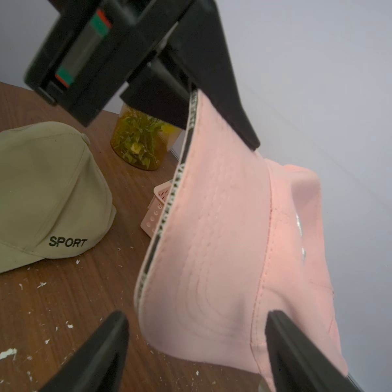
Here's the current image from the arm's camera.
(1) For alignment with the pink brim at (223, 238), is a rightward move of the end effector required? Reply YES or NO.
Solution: YES
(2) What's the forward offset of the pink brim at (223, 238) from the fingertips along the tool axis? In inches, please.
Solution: 0.9 inches
